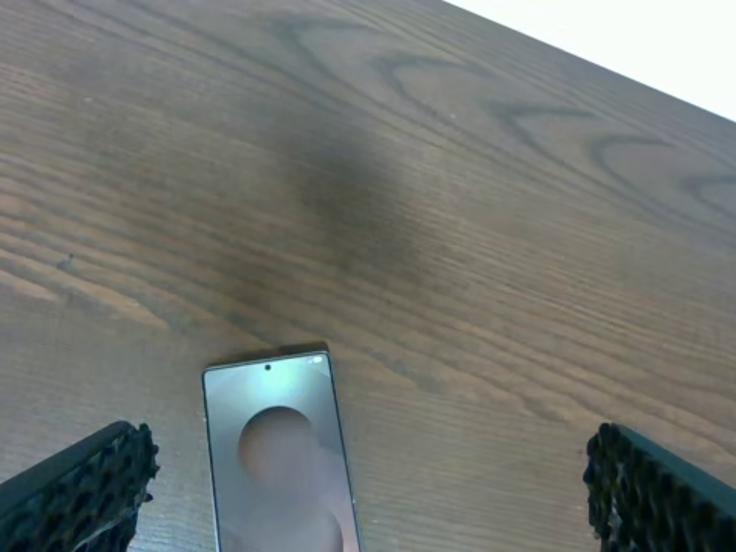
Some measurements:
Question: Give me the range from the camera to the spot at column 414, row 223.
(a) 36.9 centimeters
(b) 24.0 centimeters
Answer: (a)

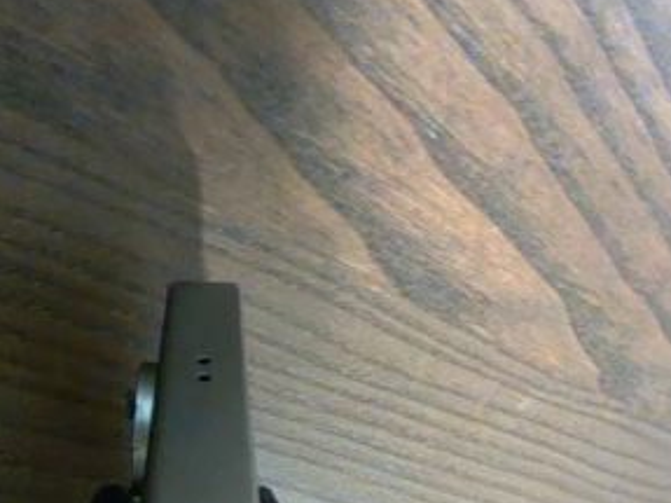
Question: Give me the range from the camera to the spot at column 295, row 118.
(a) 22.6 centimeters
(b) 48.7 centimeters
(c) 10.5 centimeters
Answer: (c)

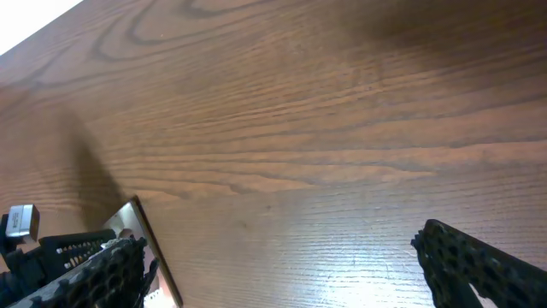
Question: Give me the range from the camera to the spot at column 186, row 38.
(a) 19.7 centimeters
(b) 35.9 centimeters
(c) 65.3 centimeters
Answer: (b)

